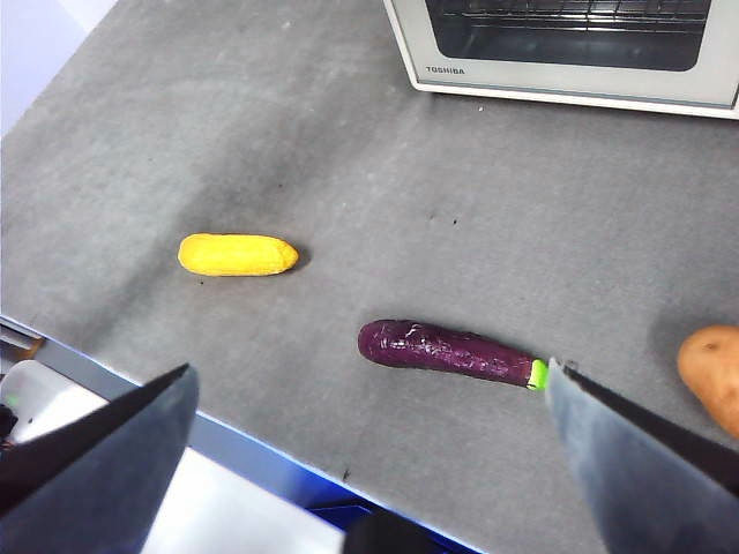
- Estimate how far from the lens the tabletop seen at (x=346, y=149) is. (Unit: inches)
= 23.1
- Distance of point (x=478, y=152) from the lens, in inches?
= 20.8
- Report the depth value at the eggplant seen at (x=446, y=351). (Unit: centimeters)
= 40.3
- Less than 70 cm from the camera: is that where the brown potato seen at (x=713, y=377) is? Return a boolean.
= true
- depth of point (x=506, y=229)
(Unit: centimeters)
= 47.8
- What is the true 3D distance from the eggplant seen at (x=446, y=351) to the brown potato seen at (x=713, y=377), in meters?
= 0.175
